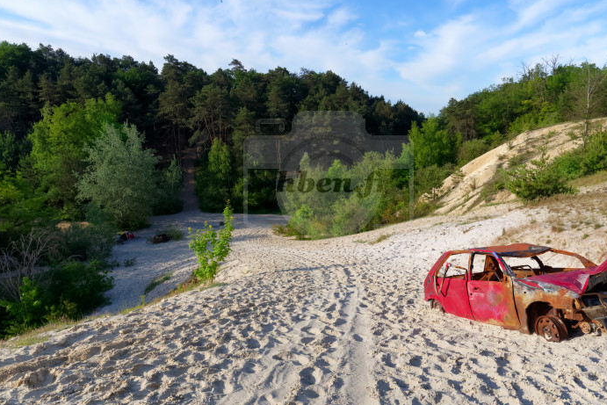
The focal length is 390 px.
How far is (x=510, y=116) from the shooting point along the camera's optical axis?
52.2 metres

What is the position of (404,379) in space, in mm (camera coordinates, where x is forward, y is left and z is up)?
(4547, -1172, -2006)

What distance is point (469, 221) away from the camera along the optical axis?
626 inches

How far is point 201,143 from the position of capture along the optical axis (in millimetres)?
48454

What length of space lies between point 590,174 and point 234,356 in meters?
22.5

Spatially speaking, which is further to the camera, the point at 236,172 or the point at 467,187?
the point at 236,172

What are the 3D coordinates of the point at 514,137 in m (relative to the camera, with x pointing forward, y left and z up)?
(32.39, -18.31, 5.66)

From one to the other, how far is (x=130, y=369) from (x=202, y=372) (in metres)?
0.88

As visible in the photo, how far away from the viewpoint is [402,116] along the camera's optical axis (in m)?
60.5

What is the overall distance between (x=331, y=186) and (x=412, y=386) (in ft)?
76.7

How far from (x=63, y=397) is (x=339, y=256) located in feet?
39.6

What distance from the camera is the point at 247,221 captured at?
35992 millimetres

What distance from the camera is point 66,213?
1307 inches

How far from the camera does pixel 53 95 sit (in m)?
49.9

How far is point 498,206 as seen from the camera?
60.4 ft

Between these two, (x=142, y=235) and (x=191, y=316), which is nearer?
(x=191, y=316)

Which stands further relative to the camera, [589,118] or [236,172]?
[236,172]

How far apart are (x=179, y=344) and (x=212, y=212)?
1471 inches

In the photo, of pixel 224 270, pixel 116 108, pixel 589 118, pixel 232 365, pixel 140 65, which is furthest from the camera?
pixel 140 65

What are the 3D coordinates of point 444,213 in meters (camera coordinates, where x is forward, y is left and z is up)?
(23.91, -8.88, -0.60)

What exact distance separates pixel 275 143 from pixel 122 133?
1720 cm

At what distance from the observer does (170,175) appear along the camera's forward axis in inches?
1572

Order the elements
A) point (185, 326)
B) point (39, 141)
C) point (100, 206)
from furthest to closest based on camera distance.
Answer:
1. point (39, 141)
2. point (100, 206)
3. point (185, 326)
